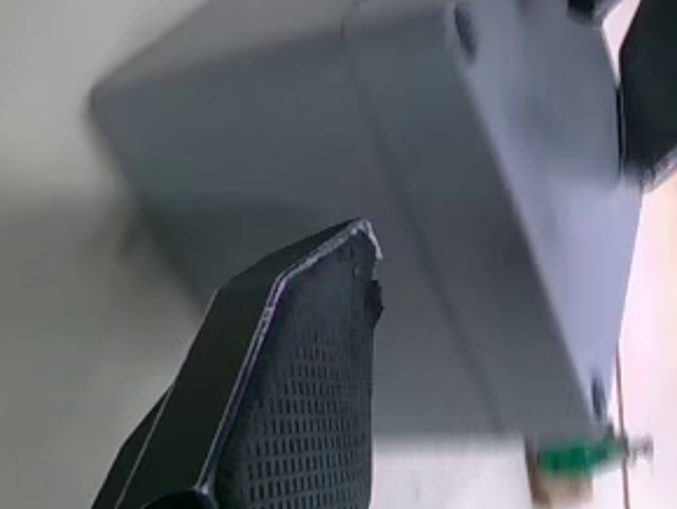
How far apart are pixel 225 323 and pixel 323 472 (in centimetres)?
1.6

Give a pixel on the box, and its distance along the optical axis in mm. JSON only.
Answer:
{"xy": [372, 176], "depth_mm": 116}

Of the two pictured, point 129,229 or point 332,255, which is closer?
point 332,255

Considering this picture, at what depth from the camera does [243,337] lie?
79 mm

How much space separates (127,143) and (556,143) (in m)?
0.060

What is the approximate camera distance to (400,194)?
117mm

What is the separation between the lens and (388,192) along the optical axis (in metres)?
0.117

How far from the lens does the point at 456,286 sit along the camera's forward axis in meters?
0.124

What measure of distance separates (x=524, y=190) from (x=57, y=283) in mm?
62

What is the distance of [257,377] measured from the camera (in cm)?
7.5

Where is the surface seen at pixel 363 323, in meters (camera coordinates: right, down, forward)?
(0.003, 0.008, 0.107)

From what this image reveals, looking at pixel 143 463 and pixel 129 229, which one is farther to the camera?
pixel 129 229

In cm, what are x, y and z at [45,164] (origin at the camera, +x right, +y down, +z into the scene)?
(-3.7, -1.2, 12.5)

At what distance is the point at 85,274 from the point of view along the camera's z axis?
0.131m

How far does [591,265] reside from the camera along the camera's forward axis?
0.446 ft

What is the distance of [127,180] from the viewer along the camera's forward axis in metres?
0.136

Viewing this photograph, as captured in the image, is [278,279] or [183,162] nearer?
[278,279]
